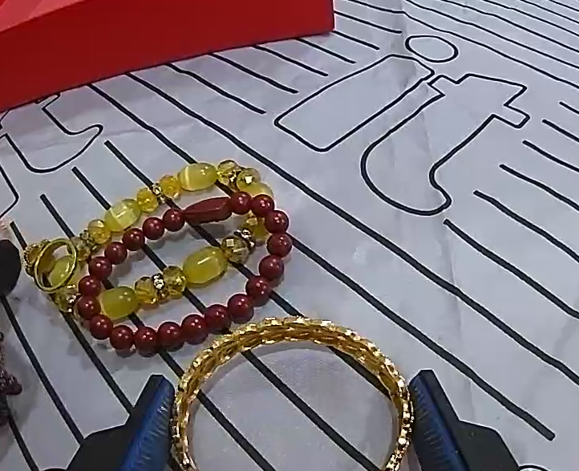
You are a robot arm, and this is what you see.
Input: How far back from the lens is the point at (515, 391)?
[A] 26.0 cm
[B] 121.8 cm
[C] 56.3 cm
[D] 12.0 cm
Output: [D] 12.0 cm
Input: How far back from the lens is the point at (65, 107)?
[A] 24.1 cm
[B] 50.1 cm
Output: [A] 24.1 cm
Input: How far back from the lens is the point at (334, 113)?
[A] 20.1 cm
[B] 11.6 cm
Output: [A] 20.1 cm
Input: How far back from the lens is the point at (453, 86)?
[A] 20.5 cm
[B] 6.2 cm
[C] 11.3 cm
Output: [A] 20.5 cm
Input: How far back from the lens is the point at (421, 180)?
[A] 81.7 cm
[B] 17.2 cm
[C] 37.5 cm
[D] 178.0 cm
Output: [B] 17.2 cm
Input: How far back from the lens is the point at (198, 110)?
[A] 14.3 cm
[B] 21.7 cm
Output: [B] 21.7 cm
